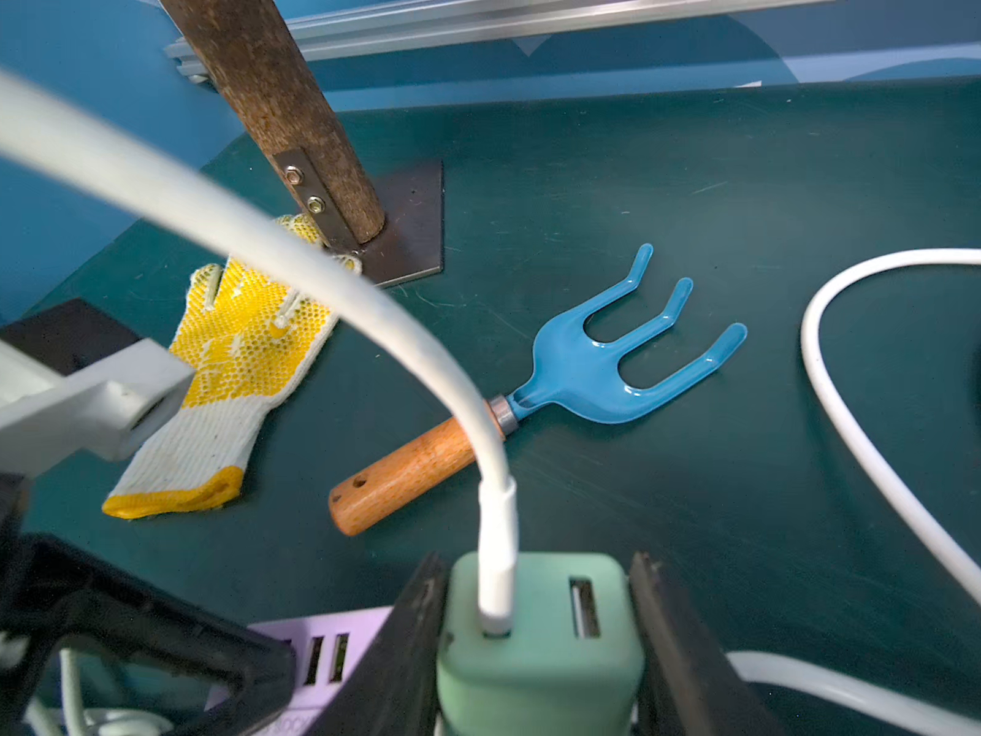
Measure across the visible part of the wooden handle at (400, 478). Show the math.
True span ≈ 2.2 cm
Edge pixels: (387, 456), (413, 499)
Span in the image = sqrt((413 - 387)^2 + (499 - 456)^2) = 50 px
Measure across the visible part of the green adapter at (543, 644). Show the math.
True span ≈ 3.5 cm
Edge pixels: (440, 644), (641, 644)
Span in the image = 641 - 440 = 201 px
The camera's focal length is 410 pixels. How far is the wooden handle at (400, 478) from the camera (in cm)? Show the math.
Distance = focal length * true span / span in the image = 410 * 2.2 / 50 = 18.0 cm
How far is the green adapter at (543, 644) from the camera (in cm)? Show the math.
Distance = focal length * true span / span in the image = 410 * 3.5 / 201 = 7.1 cm
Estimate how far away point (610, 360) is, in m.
0.213
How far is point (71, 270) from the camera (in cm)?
41.9
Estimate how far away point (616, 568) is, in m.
0.082
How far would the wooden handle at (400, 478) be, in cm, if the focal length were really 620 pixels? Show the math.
Distance = focal length * true span / span in the image = 620 * 2.2 / 50 = 27.3 cm
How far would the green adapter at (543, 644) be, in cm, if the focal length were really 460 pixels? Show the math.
Distance = focal length * true span / span in the image = 460 * 3.5 / 201 = 8.0 cm
